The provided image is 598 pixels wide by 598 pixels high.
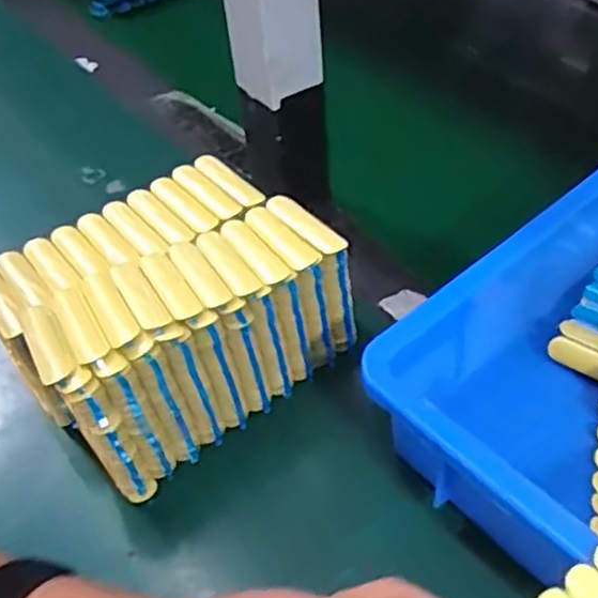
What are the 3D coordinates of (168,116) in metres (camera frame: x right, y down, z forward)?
(-0.109, -0.155, 0.635)

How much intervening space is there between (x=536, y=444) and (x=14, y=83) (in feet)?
1.91

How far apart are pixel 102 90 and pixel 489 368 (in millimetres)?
479

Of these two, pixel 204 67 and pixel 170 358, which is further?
pixel 204 67

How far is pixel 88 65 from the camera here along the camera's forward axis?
0.70m

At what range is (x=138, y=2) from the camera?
778 millimetres

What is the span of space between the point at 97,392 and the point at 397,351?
0.454 feet

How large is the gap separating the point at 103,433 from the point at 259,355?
8.9 centimetres

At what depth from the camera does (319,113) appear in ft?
1.59

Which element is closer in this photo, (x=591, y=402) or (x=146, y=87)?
(x=591, y=402)

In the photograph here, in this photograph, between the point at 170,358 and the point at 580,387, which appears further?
the point at 580,387

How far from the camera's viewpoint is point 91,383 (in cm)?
34.8

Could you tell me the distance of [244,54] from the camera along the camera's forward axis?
455mm

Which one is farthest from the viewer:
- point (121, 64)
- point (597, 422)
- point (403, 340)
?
point (121, 64)

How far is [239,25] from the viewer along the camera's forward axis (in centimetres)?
44.5

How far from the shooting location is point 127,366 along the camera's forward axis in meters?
0.35

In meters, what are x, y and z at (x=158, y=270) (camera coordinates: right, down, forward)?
(-0.075, -0.016, 0.415)

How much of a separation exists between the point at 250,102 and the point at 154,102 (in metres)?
0.19

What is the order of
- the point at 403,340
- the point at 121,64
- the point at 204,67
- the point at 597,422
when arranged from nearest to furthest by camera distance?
the point at 403,340 → the point at 597,422 → the point at 121,64 → the point at 204,67

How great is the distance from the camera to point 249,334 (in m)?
0.39

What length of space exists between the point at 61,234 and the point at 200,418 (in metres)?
0.13

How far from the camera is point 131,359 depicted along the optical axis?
354 millimetres

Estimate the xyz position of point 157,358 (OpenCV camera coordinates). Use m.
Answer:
(-0.066, 0.028, 0.363)
